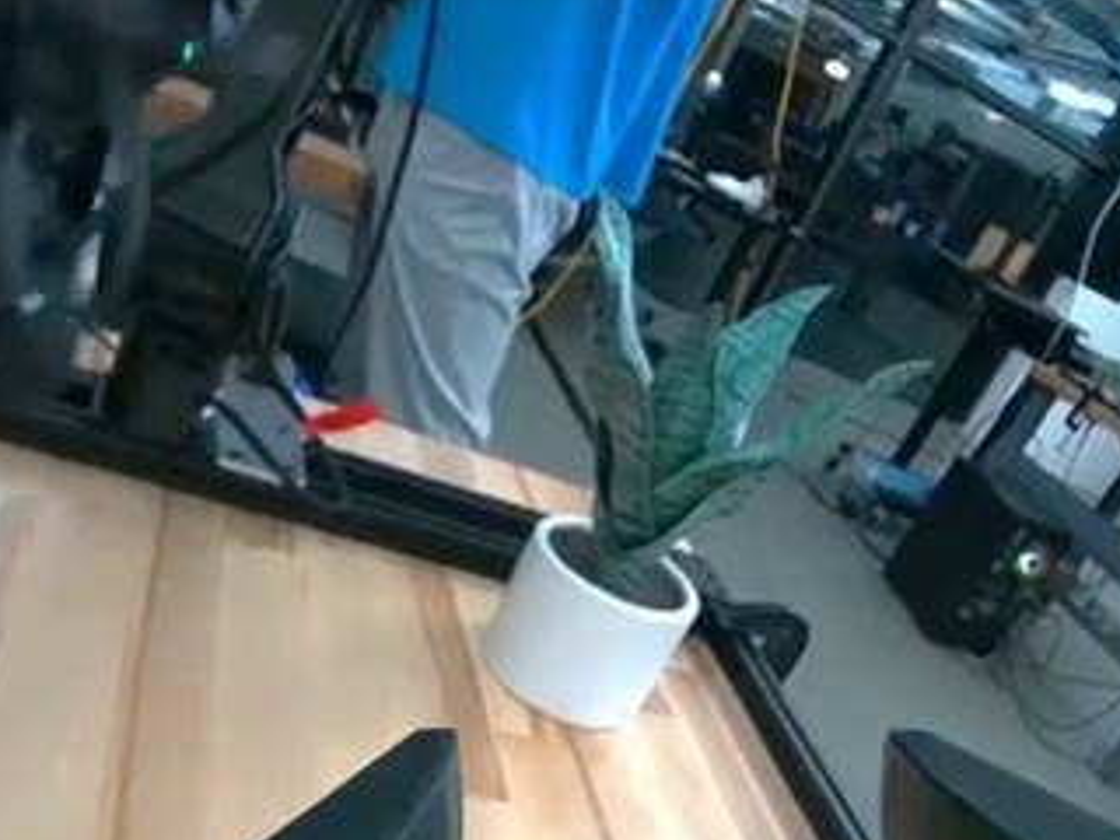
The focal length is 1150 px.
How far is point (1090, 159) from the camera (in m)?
4.973
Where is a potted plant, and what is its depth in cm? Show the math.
Position in the image: (603, 600)
Opposite edges: (577, 727), (754, 311)
Size in pixels = √((754 - 577)² + (727 - 311)²) = 452 px
True size ≈ 23.0 cm
Distance = focal length · true size / size in pixels = 1150 · 23.0 / 452 = 58.5 cm
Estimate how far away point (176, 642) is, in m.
0.506
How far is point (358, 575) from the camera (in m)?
0.626
